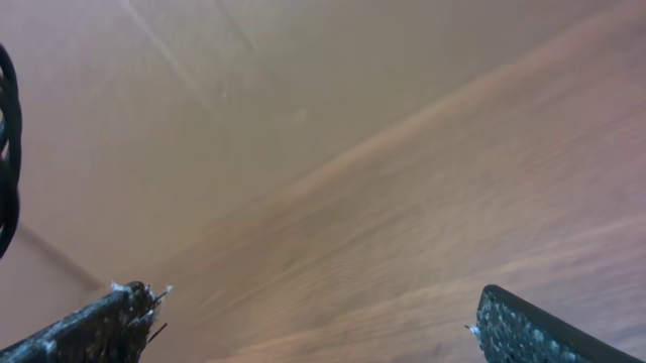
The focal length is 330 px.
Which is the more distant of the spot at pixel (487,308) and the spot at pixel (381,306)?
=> The spot at pixel (381,306), by depth.
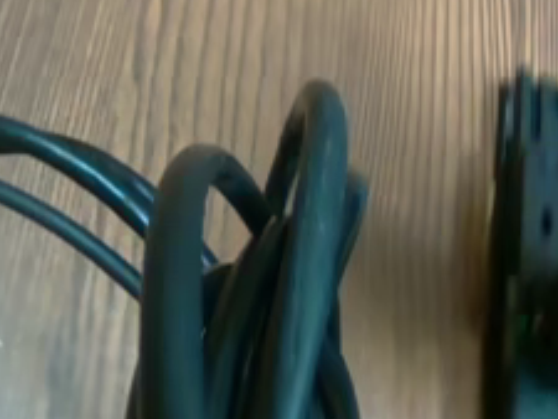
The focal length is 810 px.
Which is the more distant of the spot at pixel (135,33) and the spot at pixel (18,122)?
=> The spot at pixel (135,33), by depth.
